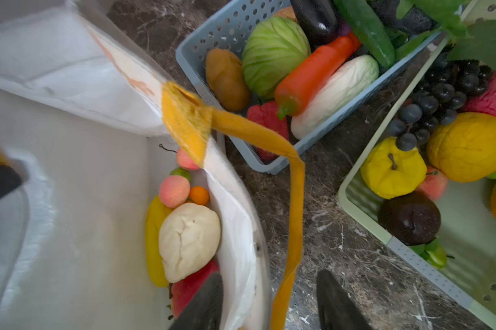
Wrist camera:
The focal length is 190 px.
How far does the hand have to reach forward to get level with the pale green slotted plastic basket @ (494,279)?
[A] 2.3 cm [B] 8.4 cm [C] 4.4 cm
[B]

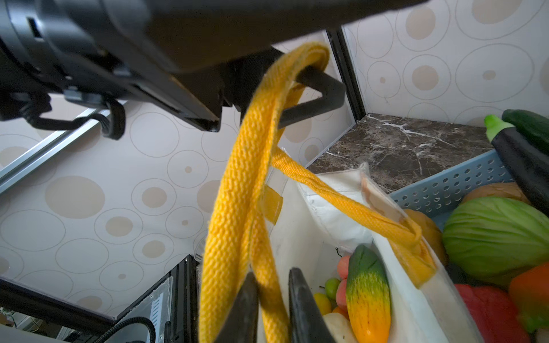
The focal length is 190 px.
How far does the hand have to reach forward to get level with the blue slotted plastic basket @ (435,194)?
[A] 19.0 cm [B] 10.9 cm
[A]

